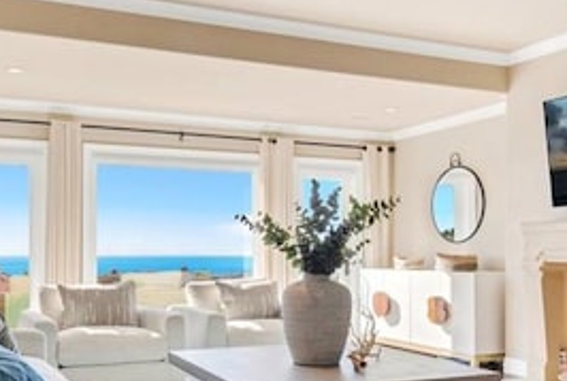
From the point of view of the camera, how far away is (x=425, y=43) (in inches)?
210

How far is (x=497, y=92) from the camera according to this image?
566 centimetres

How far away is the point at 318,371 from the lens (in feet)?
10.3

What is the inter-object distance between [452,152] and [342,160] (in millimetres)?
1236

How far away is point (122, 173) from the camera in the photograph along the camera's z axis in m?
6.73

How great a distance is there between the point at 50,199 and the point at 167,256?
4.56ft

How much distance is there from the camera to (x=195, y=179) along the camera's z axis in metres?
7.14

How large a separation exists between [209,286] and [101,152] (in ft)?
5.88

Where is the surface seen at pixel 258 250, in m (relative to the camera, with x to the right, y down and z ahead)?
(-0.26, 0.62, 7.16)

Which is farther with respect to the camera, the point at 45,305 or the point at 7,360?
the point at 45,305

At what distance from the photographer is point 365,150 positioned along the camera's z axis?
7.76 metres

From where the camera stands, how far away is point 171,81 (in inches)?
212

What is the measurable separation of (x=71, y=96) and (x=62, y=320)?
197 cm

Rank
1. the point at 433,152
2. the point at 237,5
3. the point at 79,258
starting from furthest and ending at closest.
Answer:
the point at 433,152
the point at 79,258
the point at 237,5

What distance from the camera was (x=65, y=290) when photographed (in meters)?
5.12

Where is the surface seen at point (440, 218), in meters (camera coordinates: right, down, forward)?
(1.56, 0.29, 7.16)

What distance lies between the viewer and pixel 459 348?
6033 mm

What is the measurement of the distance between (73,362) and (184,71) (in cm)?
216

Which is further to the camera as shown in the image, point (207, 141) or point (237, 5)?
point (207, 141)

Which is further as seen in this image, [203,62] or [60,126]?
[60,126]

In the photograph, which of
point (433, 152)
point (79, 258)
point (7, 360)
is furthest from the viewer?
point (433, 152)

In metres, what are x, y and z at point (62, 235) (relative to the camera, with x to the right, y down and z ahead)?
(-1.96, 0.40, 6.13)

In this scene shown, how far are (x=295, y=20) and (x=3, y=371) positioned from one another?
12.0ft
